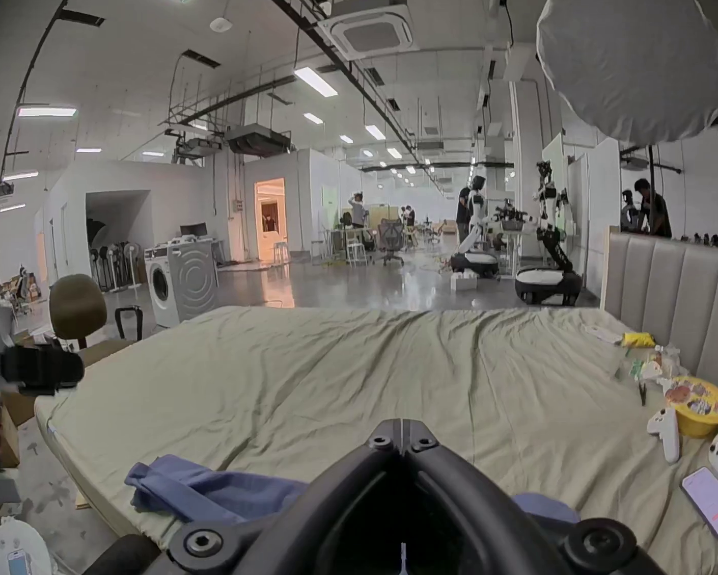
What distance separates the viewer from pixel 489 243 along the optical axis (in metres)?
4.17

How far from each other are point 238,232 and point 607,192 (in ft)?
27.20

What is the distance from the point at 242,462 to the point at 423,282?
391.8 centimetres

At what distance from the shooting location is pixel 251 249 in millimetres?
8034

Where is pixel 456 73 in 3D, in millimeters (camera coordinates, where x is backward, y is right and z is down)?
(-5839, 2258, -5572)

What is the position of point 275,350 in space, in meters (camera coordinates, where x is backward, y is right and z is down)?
(-0.906, -0.276, 0.202)

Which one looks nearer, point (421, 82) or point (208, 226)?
point (421, 82)

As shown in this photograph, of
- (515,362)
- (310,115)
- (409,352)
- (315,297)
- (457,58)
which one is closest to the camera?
(515,362)

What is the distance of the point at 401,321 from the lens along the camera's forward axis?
107.3 cm

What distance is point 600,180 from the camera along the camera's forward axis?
7.277ft

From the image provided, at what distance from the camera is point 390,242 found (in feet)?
18.29

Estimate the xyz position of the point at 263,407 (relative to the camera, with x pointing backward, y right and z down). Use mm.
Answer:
(-597, -223, 263)

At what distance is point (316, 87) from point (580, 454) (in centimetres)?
564.0

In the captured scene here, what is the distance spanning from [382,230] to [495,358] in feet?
16.27

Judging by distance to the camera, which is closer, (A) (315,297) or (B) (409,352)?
(B) (409,352)

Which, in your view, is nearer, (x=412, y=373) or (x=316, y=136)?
(x=412, y=373)

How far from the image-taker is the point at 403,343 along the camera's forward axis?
0.89 meters

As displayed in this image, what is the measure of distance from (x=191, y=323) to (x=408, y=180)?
7041 millimetres

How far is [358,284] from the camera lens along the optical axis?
4.43m

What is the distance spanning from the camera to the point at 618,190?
179.0cm

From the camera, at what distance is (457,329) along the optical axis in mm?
960

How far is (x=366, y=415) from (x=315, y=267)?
5.75 meters

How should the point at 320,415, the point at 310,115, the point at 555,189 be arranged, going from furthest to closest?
the point at 310,115 → the point at 555,189 → the point at 320,415
